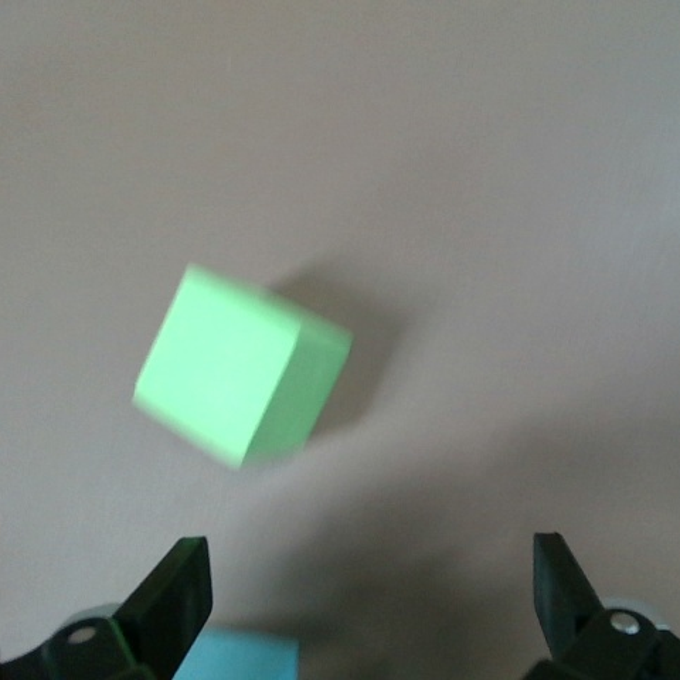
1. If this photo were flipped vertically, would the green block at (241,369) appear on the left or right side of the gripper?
left
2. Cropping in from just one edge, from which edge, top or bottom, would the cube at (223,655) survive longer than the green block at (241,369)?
top
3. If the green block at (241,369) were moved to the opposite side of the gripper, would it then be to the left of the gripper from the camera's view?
no
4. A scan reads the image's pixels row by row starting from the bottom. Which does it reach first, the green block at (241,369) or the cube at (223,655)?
the cube
